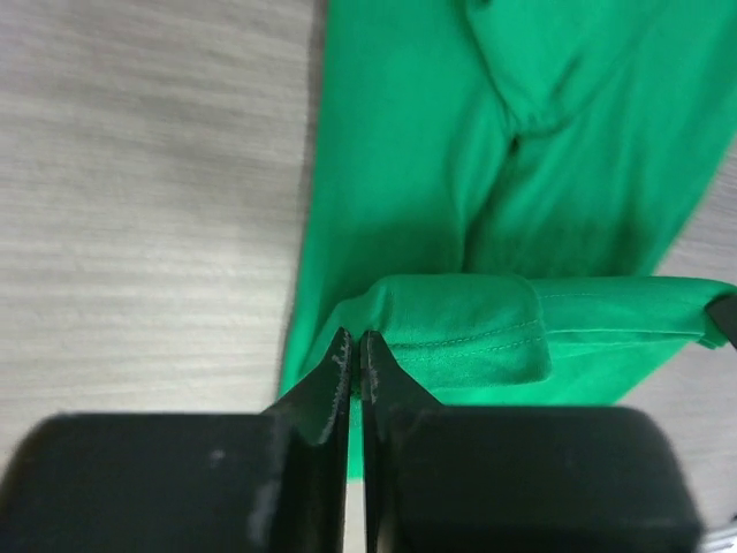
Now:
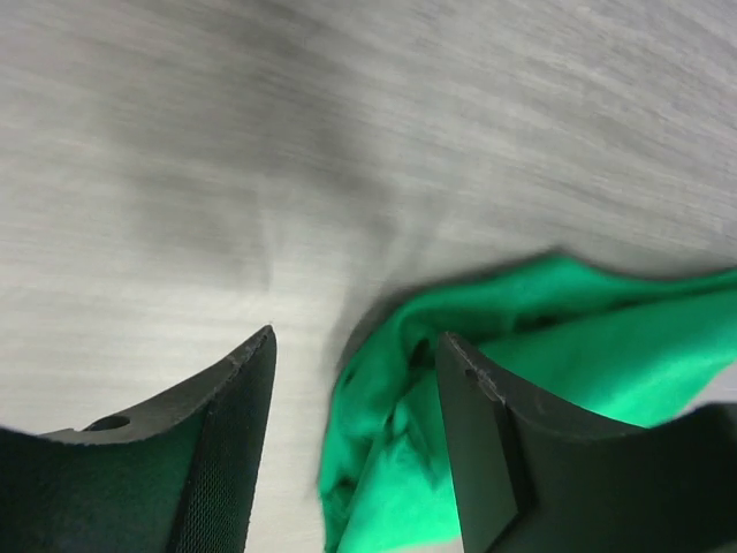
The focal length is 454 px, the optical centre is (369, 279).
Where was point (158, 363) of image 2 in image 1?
[12, 329]
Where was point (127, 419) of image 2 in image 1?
on the gripper
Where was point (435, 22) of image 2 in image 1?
out of view
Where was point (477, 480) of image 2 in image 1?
on the gripper
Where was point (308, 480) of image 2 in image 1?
hidden
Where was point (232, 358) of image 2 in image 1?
on the gripper
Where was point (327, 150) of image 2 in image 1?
[112, 68]
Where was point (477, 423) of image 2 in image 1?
on the gripper
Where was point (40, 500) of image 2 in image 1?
on the gripper
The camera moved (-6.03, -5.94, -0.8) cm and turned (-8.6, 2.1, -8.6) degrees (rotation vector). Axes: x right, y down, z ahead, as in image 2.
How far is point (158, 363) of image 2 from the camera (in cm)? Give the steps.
In image 1: (12, 329)
Lens distortion: small
Without the rotation = (12, 329) rotated by (8.6, -2.1, 8.6) degrees = (-16, 204)
Parallax in x = -16 - 158 = -174 px
Pixels from centre = -16 - 369 = -385 px
Depth = (focal length · move right - pixels from centre · move ahead) / parallax = (454 · (-6.03) - (-385) · (-0.8)) / (-174) = (-2737.62 - 308) / (-174) = -3045.62 / (-174) = 17.5 cm
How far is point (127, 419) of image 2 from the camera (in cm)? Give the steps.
In image 1: it moves with the camera, so can't triangulate
Depth by eye ≈ 7.3 cm
